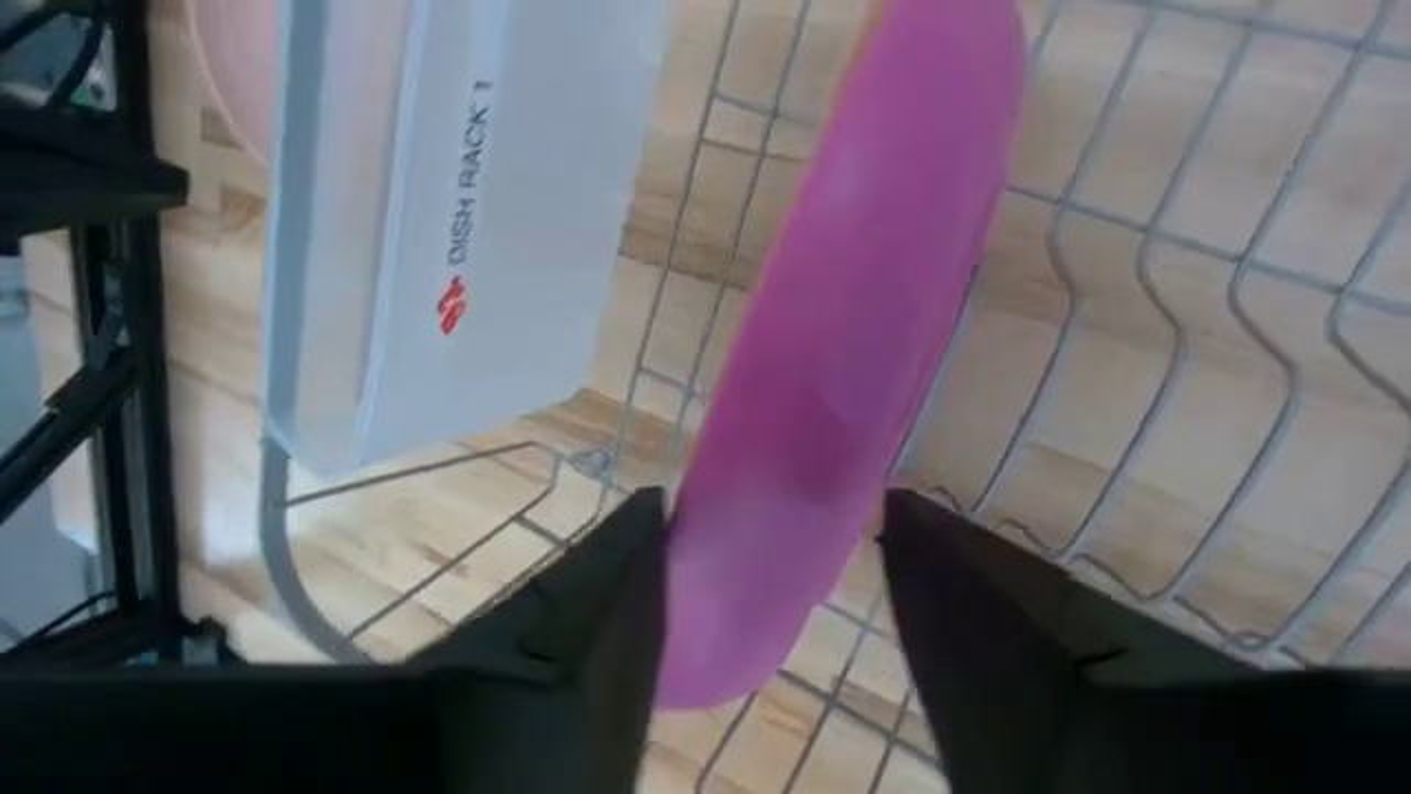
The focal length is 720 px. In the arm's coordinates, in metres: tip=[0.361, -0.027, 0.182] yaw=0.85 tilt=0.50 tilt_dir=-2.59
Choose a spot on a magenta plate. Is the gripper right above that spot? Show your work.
Magenta plate: pixel (849, 353)
Spot straight below the gripper: (805, 505)
Error right in the image ≈ 0.004 m
Error up in the image ≈ 0.025 m
Image right, in the arm's axes = (cos(yaw), sin(yaw)) = (cos(0.85), sin(0.85)) = (0.660, 0.751)
Image up, in the arm's axes = (-sin(yaw), cos(yaw)) = (-0.751, 0.660)
Move = error right * image right + error up * image up = 0.004 * (0.660, 0.751) + 0.025 * (-0.751, 0.660) = (-0.016, 0.020) m
Goal = tip + move = (0.361, -0.027) + (-0.016, 0.020) = (0.345, -0.007) m
Distance to move = sqrt((-0.016)^2 + 0.020^2) = 0.026 m
Lined up (within 0.02 m)? 0.026 >= 0.02, so no
